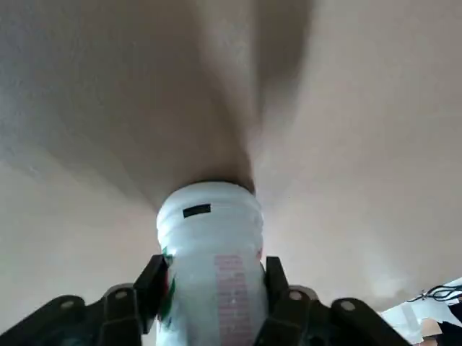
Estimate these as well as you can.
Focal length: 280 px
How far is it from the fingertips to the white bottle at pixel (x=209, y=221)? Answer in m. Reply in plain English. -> The straight-line distance between the gripper tips and the white bottle is 0.035 metres.
